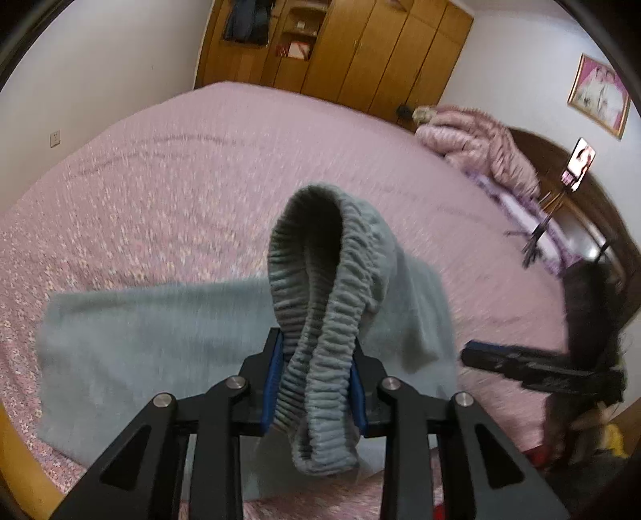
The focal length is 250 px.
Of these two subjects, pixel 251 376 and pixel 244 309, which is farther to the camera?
pixel 244 309

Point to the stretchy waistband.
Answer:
[317,320]

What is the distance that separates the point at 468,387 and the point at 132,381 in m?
0.288

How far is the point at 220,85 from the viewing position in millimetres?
912

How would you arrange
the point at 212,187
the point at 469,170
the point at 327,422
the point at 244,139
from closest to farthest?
the point at 327,422, the point at 212,187, the point at 244,139, the point at 469,170

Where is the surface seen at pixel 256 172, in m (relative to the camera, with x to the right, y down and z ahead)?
(-0.079, -0.147, 0.327)

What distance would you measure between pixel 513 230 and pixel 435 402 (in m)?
0.976

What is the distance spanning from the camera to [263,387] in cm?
7.8

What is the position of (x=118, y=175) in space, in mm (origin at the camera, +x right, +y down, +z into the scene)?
(-266, -137, 241)

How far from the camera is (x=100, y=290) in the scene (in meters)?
0.144

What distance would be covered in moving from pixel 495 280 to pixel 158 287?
48.7 centimetres

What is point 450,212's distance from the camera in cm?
48.5

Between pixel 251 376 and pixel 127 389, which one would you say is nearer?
pixel 251 376

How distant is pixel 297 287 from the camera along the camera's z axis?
12.1 cm

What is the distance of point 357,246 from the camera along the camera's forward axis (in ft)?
0.309

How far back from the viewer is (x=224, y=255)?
0.208m

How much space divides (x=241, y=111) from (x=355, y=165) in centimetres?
38.4

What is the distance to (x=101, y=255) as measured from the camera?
16.3 cm
